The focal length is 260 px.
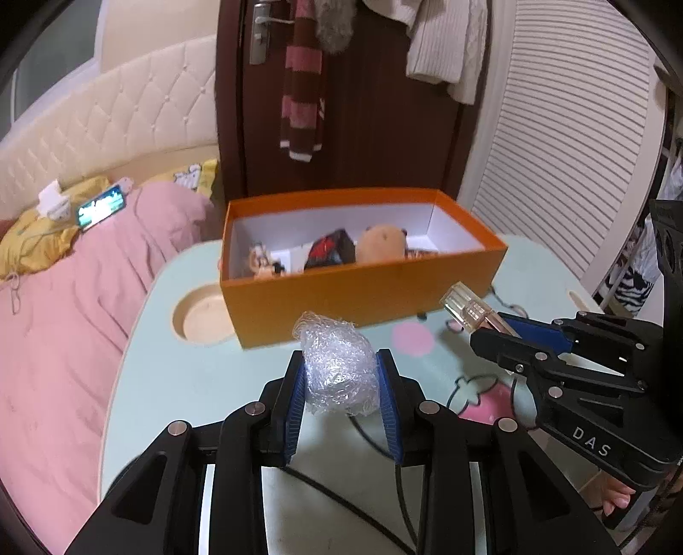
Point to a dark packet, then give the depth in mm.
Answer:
(331,252), 215 mm

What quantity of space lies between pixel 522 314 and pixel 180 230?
0.59 m

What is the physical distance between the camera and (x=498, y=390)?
170mm

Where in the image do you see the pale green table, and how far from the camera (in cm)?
[179, 384], 15.9 cm

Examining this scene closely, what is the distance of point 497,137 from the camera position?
24.43 inches

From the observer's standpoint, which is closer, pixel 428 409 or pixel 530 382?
pixel 428 409

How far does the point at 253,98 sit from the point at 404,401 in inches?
29.86

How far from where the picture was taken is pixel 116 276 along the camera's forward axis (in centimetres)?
32.8

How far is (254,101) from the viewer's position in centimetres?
54.6

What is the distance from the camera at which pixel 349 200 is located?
26.4 cm

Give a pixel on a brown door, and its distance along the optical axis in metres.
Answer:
(376,107), 0.609 metres

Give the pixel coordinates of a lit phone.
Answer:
(103, 207)

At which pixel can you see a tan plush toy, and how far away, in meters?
[382,246], 0.243 meters

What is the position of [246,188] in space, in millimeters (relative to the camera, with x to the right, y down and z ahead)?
(-288, -308, 722)

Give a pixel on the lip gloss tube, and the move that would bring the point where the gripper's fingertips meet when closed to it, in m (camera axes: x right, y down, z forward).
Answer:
(468, 312), offset (0.080, -0.021, 0.021)

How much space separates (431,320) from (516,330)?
3.57 inches

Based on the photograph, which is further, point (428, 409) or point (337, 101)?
point (337, 101)

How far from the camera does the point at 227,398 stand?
0.16 meters

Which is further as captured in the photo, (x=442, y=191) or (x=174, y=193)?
(x=442, y=191)

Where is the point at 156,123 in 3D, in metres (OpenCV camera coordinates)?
(-0.523, -0.471, 0.492)

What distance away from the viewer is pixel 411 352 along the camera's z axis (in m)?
0.20

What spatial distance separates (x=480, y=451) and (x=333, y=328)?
0.08 metres

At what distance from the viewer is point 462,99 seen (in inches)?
21.24
